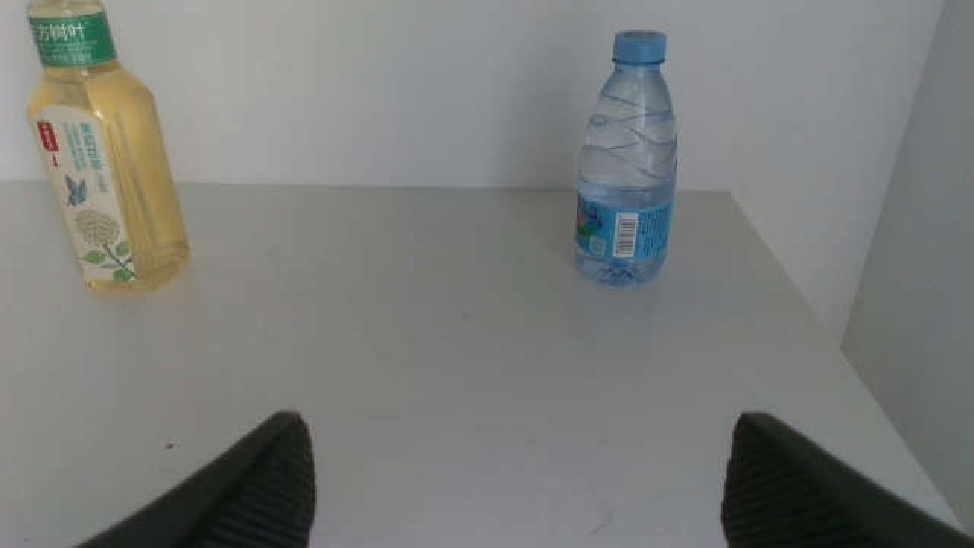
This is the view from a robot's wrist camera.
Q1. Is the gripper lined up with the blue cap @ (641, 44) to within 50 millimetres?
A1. No

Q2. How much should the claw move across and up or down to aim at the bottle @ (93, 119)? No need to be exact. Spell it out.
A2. Left two hundred forty-two millimetres, up fourteen millimetres

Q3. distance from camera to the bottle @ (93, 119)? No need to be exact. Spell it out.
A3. Four hundred twelve millimetres

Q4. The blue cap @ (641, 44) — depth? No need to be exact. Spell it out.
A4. Four hundred sixteen millimetres

